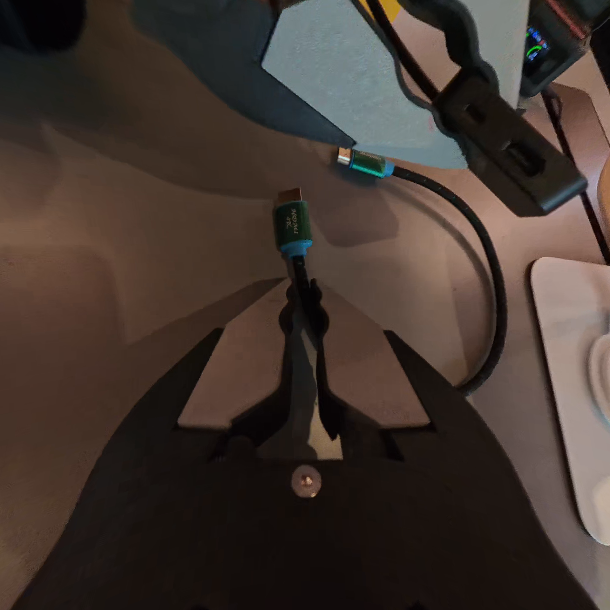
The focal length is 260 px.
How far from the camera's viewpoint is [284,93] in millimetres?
81

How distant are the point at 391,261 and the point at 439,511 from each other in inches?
6.18

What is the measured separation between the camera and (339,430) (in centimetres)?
7.4

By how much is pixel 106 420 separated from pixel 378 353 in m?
0.121

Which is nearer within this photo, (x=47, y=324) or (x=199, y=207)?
(x=47, y=324)

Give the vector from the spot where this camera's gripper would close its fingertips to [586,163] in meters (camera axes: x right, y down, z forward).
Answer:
(0.335, -0.154, 0.151)

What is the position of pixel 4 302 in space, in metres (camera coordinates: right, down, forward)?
(-0.129, -0.001, 0.110)

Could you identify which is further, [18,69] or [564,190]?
[18,69]

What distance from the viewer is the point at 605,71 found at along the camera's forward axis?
1.281 m

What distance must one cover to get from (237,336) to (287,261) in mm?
76

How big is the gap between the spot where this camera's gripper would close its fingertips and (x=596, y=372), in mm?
265

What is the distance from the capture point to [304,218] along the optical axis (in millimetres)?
149

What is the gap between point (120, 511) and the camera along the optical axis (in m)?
0.049

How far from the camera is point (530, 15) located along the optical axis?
0.238 m

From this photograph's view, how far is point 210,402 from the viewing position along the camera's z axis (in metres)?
0.069

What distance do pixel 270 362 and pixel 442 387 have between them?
2.03 inches

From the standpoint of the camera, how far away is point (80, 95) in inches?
5.38

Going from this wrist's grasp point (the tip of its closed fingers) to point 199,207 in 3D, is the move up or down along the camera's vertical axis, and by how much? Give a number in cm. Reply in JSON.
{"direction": "up", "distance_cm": 4.1}

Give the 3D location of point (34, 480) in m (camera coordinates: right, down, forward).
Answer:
(-0.108, 0.070, 0.102)

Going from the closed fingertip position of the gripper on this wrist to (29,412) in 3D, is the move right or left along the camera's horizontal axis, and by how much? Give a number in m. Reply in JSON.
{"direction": "left", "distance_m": 0.113}

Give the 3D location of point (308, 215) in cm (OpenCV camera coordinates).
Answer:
(0.2, -5.3, 15.3)

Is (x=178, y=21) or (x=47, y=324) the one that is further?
(x=47, y=324)

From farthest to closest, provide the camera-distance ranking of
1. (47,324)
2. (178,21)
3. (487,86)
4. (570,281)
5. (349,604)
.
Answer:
(570,281), (47,324), (487,86), (178,21), (349,604)

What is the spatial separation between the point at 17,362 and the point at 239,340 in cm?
10.0

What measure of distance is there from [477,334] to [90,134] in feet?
0.903

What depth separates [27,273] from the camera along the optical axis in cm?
11.5

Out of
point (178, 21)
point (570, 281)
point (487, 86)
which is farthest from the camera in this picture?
point (570, 281)
